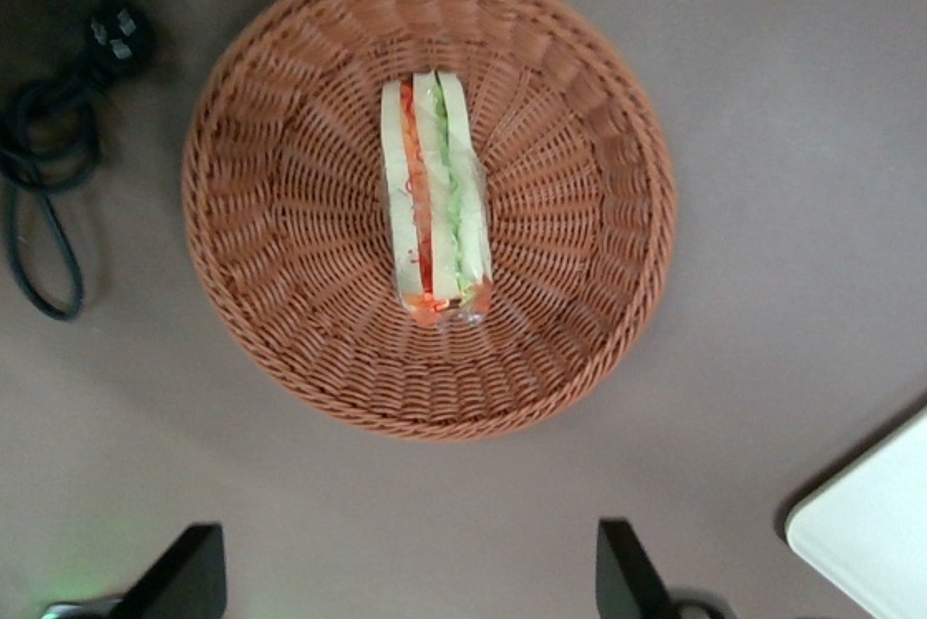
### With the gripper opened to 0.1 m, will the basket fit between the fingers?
No

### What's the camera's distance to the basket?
Its depth is about 0.420 m.

